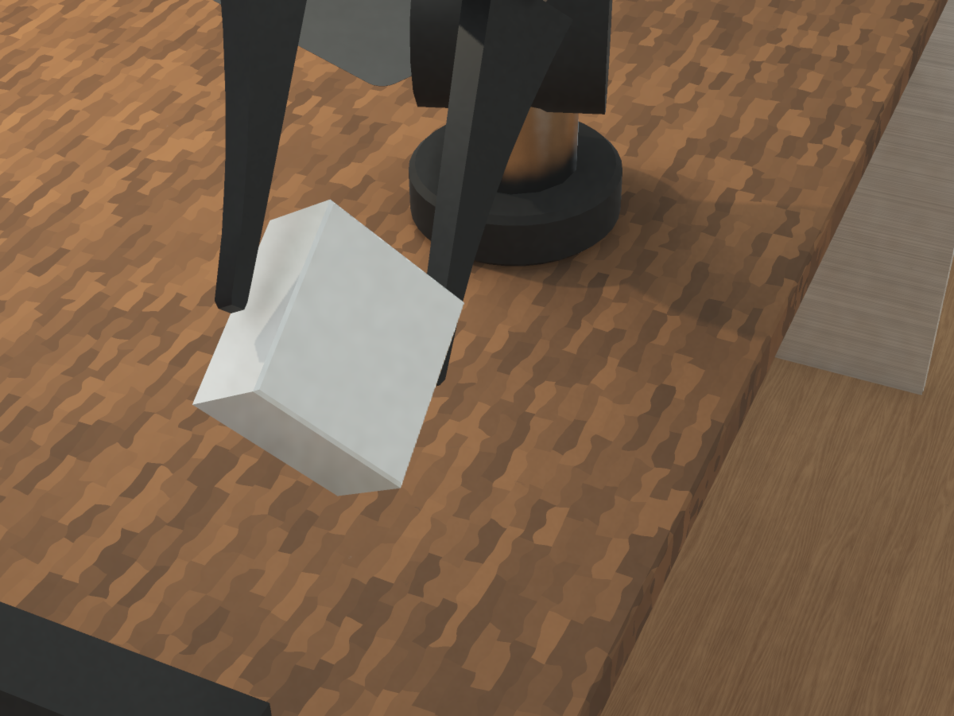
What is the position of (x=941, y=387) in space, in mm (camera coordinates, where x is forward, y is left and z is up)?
(2008, -606, -38)

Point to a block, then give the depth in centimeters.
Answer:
(332,352), 35.4 centimeters

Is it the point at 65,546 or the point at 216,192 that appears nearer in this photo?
the point at 65,546

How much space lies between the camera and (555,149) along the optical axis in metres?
0.885

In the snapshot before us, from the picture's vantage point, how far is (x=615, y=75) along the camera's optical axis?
107.5 cm

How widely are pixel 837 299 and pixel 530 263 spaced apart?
115.3cm

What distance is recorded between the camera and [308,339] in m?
0.350

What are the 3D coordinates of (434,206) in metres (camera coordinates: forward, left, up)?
(0.894, 0.025, 0.088)

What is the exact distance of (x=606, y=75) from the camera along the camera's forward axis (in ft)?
2.748

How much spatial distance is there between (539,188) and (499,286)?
6.3 centimetres

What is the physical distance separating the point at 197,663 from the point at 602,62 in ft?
1.241

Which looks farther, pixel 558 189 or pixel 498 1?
pixel 558 189

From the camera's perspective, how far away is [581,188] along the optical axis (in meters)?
0.898

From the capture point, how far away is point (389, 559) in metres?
0.718

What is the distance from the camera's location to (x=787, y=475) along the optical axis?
74.14 inches

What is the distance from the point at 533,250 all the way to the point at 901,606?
99.6cm

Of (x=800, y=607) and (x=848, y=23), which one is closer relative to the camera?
(x=848, y=23)

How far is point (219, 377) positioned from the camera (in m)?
0.353
